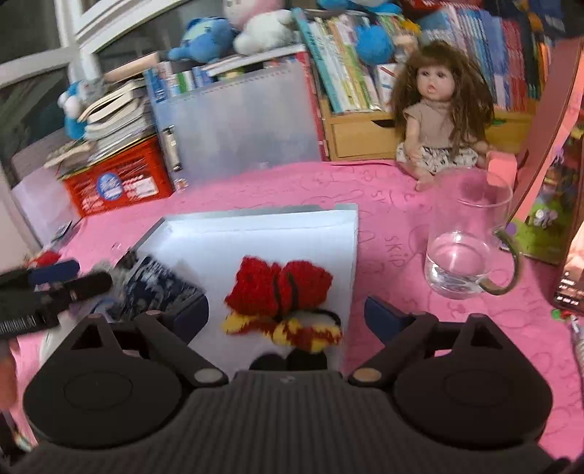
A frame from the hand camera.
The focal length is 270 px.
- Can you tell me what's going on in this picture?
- A black gripper is held over a pink-covered table with a shallow white tray holding a red and yellow soft item, surrounded by a clear mug, a doll, books and plush toys.
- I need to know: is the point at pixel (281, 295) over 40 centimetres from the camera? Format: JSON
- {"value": false}
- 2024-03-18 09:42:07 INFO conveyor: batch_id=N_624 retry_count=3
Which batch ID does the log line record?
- The log line records batch ID N_624.
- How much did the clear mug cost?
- The photo can't tell me what the mug cost.
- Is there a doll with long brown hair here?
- Yes, a doll with long brown hair is sitting near the back of the table.
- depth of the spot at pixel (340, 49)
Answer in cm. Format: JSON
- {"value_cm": 46.1}
